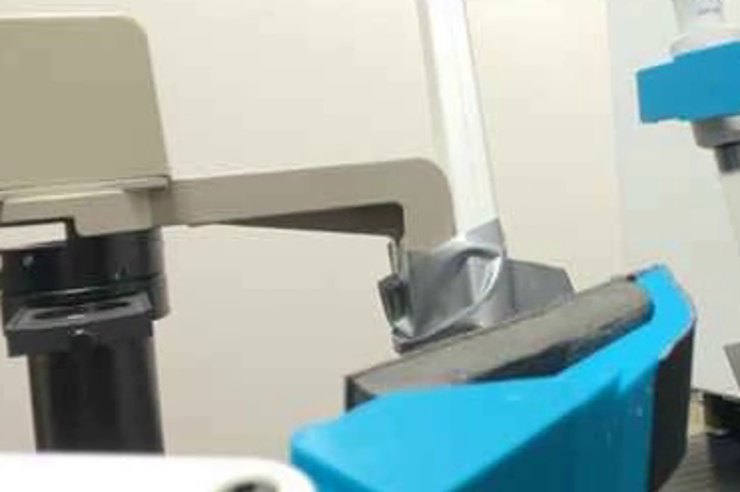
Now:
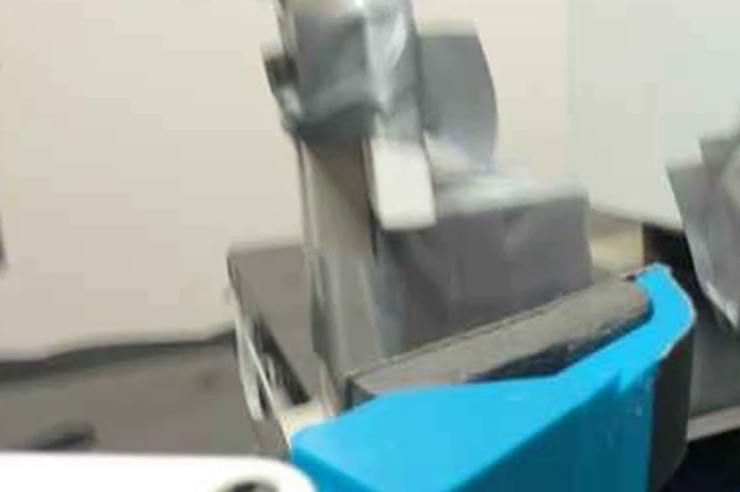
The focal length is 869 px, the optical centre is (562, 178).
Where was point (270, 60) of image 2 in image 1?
[386, 291]
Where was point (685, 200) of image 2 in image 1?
out of view
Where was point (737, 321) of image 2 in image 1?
out of view
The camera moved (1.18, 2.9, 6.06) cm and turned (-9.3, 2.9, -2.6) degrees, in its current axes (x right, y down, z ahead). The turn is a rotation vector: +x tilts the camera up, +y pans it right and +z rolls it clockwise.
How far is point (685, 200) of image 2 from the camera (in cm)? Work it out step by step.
Same point in image 1: out of view, so can't triangulate
Estimated depth ≈ 55.9 cm
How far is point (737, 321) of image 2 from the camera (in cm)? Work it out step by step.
Same point in image 1: out of view, so can't triangulate
Estimated depth ≈ 52.2 cm
